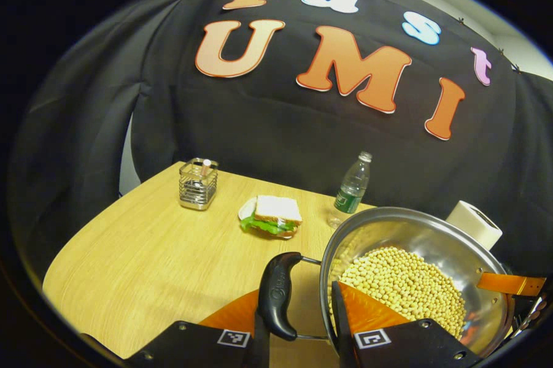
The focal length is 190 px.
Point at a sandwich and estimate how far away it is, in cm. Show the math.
Pixel: (275, 218)
Edge pixels: (254, 211), (302, 221)
Span in the image = sqrt((302 - 254)**2 + (221 - 211)**2) = 49 px
Actual span ~ 10.5 cm
Depth = focal length * actual span / span in the image = 190 * 10.5 / 49 = 40.7 cm
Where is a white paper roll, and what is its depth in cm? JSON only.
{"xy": [466, 218], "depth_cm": 45.7}
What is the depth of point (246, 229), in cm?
38.8
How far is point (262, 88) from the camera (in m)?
0.549
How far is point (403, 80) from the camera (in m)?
0.481
